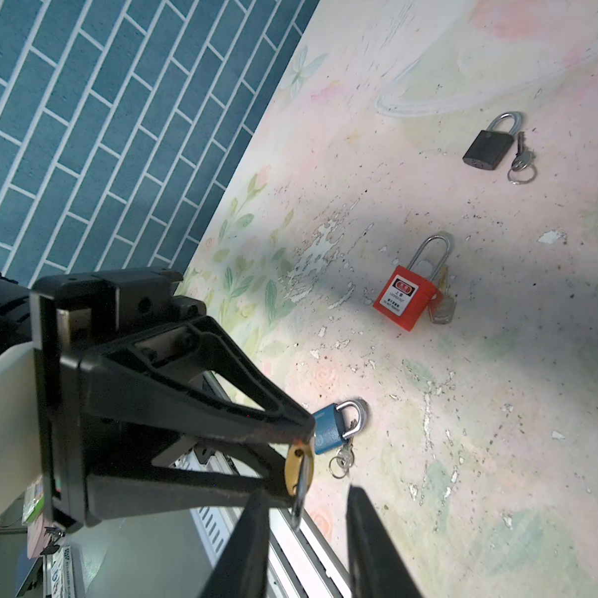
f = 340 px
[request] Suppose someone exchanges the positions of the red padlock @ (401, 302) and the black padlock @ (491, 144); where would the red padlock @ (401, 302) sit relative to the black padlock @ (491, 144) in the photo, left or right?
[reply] right
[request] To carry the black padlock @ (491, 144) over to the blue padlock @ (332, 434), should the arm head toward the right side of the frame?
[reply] no
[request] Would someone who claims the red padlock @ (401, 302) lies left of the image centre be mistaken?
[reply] yes
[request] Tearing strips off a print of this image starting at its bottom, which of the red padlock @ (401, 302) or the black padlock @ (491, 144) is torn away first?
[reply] the red padlock
